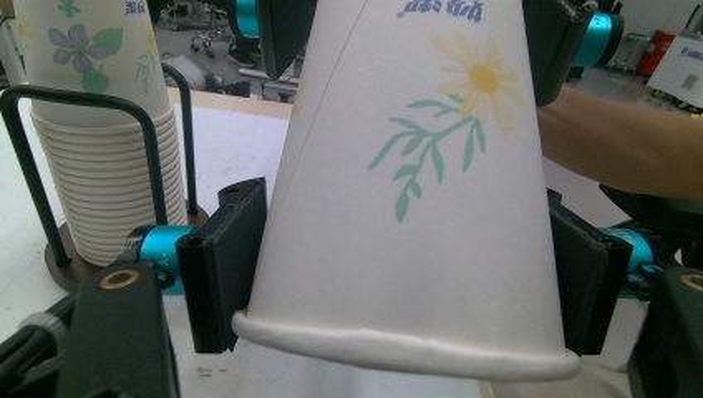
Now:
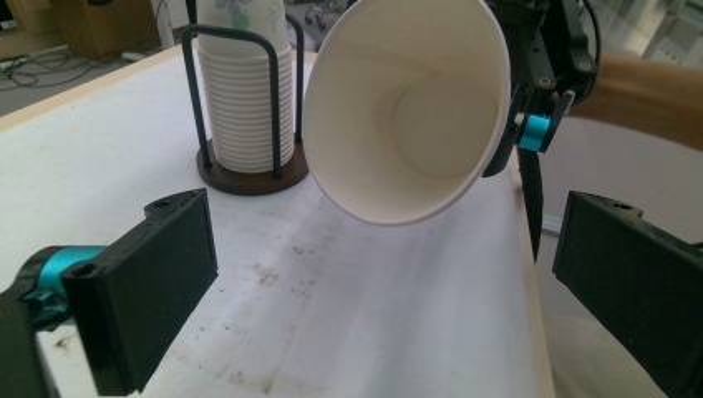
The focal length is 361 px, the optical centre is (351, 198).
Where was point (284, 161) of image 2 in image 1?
hidden
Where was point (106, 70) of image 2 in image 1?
out of view
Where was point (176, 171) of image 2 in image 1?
[14, 275]
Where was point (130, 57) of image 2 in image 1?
out of view
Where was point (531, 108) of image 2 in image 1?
hidden
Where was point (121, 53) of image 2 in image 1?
out of view
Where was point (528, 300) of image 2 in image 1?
[480, 382]
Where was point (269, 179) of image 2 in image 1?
hidden
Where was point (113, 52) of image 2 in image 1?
out of view
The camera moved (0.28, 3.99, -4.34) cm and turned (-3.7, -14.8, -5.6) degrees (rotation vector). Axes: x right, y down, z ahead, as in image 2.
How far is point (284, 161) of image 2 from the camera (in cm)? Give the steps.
In image 1: hidden, so can't triangulate
Depth by eye ≈ 32.6 cm
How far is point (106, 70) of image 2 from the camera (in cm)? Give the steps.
In image 1: out of view, so can't triangulate
Depth by eye ≈ 206.6 cm
